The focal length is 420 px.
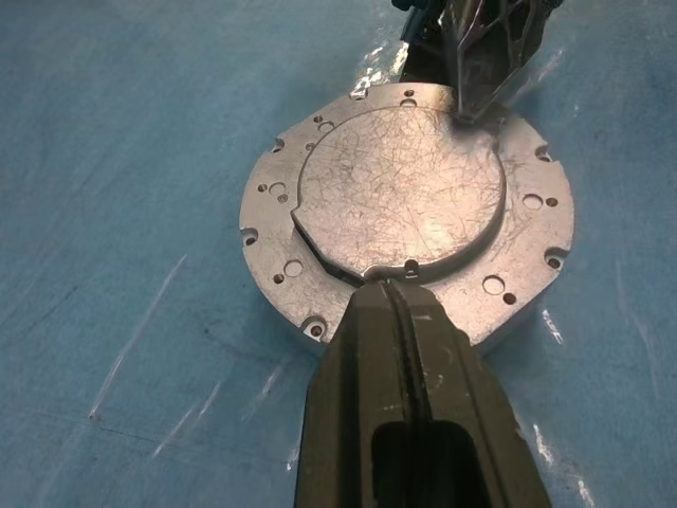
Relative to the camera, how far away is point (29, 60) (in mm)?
284

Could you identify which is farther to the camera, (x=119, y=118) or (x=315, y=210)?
(x=119, y=118)

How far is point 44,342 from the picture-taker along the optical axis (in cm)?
15.4

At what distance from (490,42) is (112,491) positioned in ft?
0.580

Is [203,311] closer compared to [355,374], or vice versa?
[355,374]

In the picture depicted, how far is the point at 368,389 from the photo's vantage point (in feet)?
0.200

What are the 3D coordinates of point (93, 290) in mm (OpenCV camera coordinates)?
(-98, 13, 164)

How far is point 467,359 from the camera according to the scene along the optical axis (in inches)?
2.61

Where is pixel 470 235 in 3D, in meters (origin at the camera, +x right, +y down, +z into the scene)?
(0.034, -0.006, 0.110)

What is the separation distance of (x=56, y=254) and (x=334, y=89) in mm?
154

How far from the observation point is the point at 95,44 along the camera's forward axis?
285 mm

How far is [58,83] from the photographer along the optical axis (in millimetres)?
261

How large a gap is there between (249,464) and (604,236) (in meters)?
0.144

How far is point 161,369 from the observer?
0.142 m

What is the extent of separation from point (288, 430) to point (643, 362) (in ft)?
0.360

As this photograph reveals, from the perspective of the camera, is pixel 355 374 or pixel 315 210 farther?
pixel 315 210

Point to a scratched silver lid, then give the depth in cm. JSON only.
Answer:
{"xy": [400, 191], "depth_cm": 12.0}

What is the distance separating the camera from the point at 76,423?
0.135 meters
